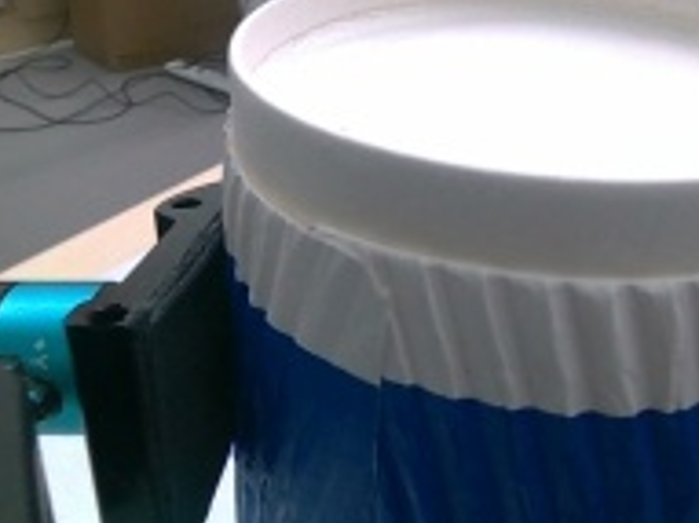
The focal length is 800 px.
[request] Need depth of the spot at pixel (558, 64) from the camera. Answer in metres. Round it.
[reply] Around 0.08 metres
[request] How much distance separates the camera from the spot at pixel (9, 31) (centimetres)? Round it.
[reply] Around 263 centimetres
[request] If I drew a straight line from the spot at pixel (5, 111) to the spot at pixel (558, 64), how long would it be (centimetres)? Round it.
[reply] Around 242 centimetres
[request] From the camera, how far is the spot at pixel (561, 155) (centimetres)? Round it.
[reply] Around 6 centimetres
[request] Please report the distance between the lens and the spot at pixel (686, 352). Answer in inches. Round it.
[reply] Around 2 inches
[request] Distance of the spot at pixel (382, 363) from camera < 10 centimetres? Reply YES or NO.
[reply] YES
